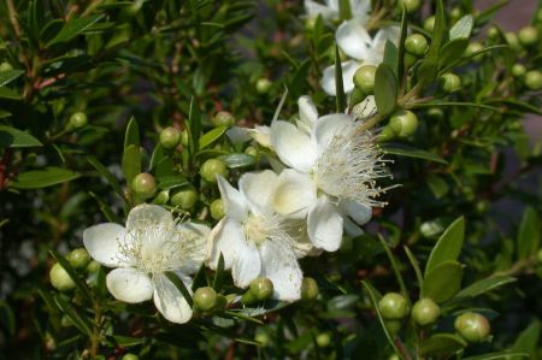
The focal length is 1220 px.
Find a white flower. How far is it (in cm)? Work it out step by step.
Pixel: (327, 176)
Edge pixels: (319, 118), (336, 249)
Size in the image = √((336 - 319)² + (249 - 118)²) = 132 px
Physical size ≈ 2.1 cm
Distance = focal length × physical size / size in the image = 1220 × 2.1 / 132 = 19.4 cm
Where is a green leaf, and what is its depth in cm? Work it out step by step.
Pixel: (43, 178)
Edge pixels: (10, 184), (78, 173)
Size in the image = √((78 - 10)² + (184 - 173)²) = 69 px
Physical size ≈ 1.2 cm
Distance = focal length × physical size / size in the image = 1220 × 1.2 / 69 = 21.2 cm
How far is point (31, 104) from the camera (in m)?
0.208
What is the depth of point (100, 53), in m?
0.214
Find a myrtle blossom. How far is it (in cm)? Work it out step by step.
Pixel: (257, 237)
Edge pixels: (219, 176), (284, 300)
Size in the image = √((284 - 219)² + (300 - 176)²) = 140 px
Physical size ≈ 2.2 cm
Distance = focal length × physical size / size in the image = 1220 × 2.2 / 140 = 19.2 cm
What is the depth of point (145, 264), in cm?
19.0
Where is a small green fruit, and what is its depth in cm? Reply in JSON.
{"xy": [472, 326], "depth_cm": 18.0}
